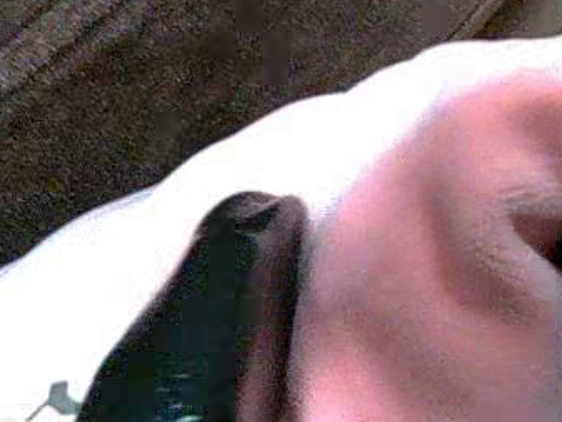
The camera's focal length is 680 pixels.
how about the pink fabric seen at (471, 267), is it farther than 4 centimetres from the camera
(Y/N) Y
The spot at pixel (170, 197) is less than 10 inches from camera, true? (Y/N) Y
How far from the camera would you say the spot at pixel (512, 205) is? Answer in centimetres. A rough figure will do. 7 centimetres
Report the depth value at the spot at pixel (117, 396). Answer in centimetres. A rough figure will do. 7 centimetres
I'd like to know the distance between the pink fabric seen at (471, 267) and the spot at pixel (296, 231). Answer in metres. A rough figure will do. 0.03 metres
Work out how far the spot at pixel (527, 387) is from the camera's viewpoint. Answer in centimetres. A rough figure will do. 8 centimetres
